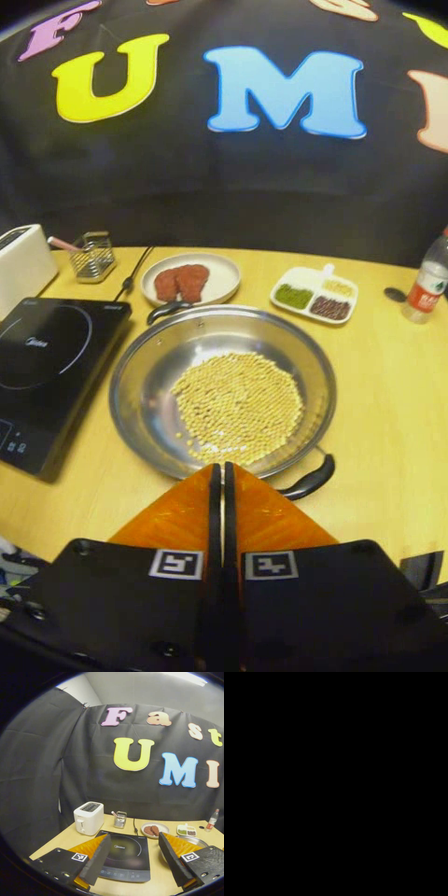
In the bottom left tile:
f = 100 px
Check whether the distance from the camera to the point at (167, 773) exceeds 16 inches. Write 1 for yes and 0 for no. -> 1
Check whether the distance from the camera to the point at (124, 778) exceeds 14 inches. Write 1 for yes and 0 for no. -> 1
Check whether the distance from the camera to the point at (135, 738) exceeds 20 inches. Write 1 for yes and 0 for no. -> 1
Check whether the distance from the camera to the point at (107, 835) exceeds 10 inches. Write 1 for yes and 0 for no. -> 0
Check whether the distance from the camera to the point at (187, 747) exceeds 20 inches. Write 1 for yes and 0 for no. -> 1
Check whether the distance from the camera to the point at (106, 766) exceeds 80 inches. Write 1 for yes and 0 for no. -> 0
